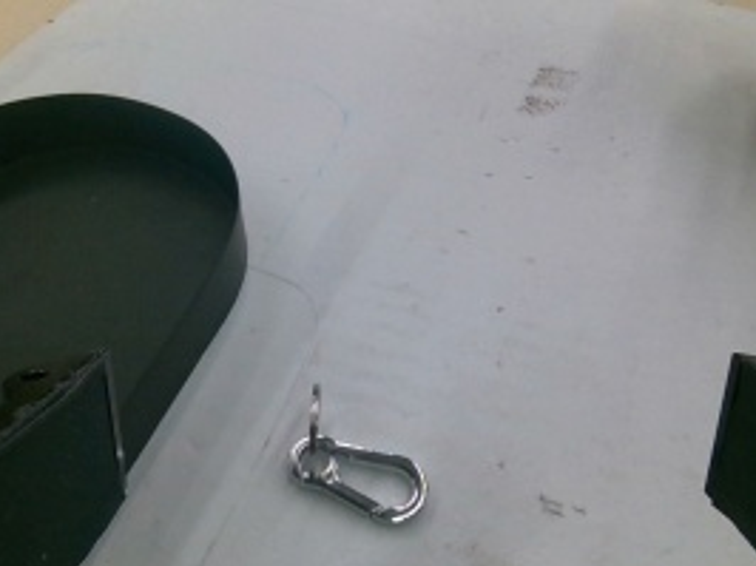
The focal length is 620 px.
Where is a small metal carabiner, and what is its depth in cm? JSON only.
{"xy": [314, 476], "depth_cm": 21.1}
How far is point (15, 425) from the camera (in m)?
0.07
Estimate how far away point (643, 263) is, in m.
0.28
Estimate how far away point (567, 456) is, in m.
0.22
